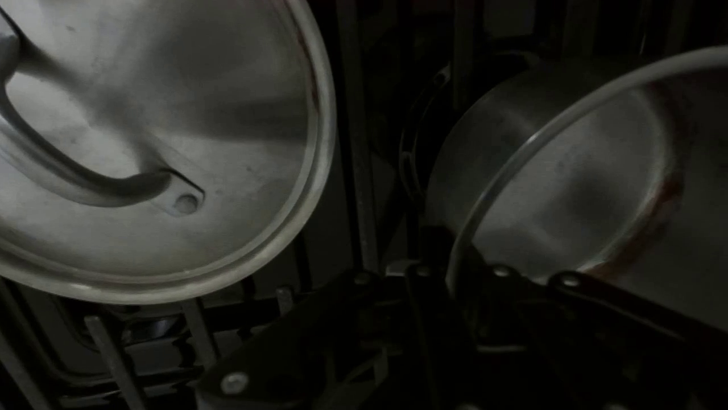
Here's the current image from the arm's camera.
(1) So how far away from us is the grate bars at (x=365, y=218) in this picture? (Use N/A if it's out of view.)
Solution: roughly 21.8 centimetres
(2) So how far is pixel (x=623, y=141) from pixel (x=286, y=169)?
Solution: roughly 17.0 centimetres
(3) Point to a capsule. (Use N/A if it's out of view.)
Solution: N/A
